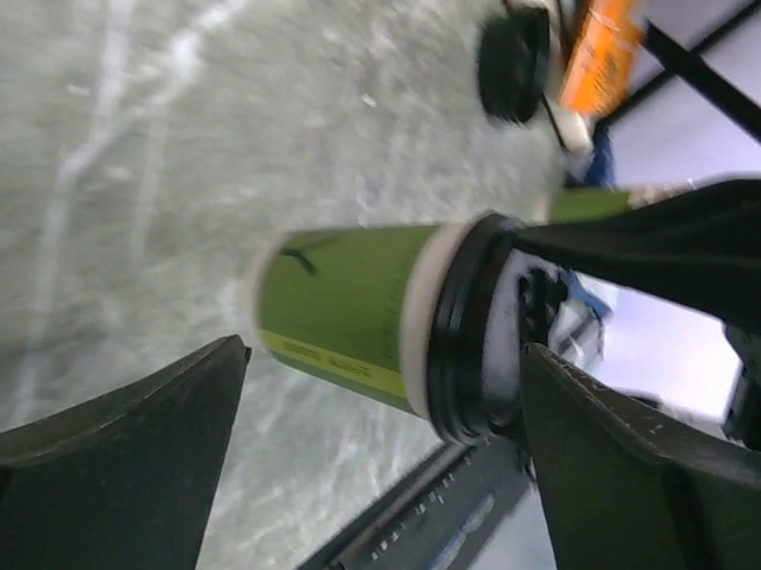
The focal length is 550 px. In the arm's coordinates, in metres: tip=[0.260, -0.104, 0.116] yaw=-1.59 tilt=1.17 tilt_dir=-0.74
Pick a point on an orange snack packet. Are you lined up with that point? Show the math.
Orange snack packet: at (602, 60)
Where the gripper would land if it went straight down: (146, 313)
Error right in the picture ≈ 0.398 m
Error up in the picture ≈ 0.180 m
Picture right, in the arm's axes = (cos(yaw), sin(yaw)) = (cos(-1.59), sin(-1.59)) = (-0.019, -1.000)
Picture up, in the arm's axes = (-sin(yaw), cos(yaw)) = (1.000, -0.019)
Move = error right × picture right + error up × picture up = 0.398 × (-0.019, -1.000) + 0.180 × (1.000, -0.019) = (0.172, -0.401) m
Goal = tip + move = (0.260, -0.104) + (0.172, -0.401) = (0.432, -0.505) m
Length of the move = √(0.172² + (-0.401)²) = 0.436 m
Lined up (within 0.02 m)? 0.436 ≥ 0.02, so no
